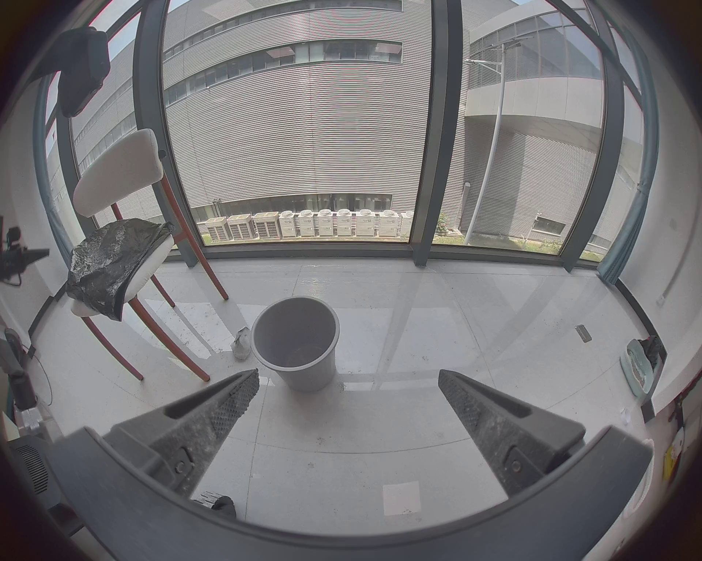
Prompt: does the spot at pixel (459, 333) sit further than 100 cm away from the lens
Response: No.

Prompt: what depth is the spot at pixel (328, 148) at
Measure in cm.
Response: 78.2 cm.

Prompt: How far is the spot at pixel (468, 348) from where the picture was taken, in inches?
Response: 25.3 in.

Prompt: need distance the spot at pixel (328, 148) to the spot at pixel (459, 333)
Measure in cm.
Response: 100.9 cm.

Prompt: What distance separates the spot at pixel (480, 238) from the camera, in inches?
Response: 41.8 in.

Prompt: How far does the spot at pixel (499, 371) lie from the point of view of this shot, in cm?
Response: 55.9 cm.

